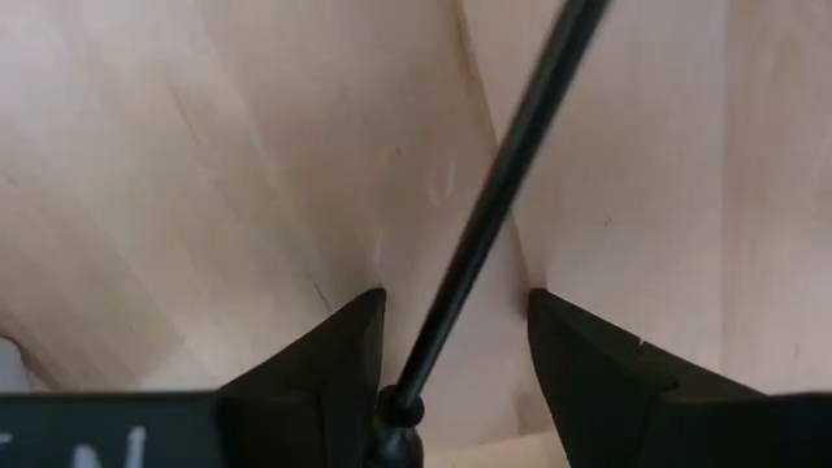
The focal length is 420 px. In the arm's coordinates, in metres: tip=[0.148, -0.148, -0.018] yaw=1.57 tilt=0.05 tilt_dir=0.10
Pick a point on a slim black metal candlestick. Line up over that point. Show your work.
Slim black metal candlestick: pixel (501, 195)
Where the gripper would land: (458, 311)
Offset right in the picture ~ 0.009 m
Offset up in the picture ~ 0.031 m
Picture right, in the arm's axes = (cos(yaw), sin(yaw)) = (cos(1.57), sin(1.57)) = (0.001, 1.000)
Picture up, in the arm's axes = (-sin(yaw), cos(yaw)) = (-1.000, 0.001)
Move = offset right * picture right + offset up * picture up = 0.009 * (0.001, 1.000) + 0.031 * (-1.000, 0.001) = (-0.031, 0.009) m
Target = tip + move = (0.148, -0.148) + (-0.031, 0.009) = (0.117, -0.139) m
Length of the move = sqrt((-0.031)**2 + 0.009**2) = 0.032 m
Lined up before moving (within 0.02 m)? 0.032 >= 0.02, so no
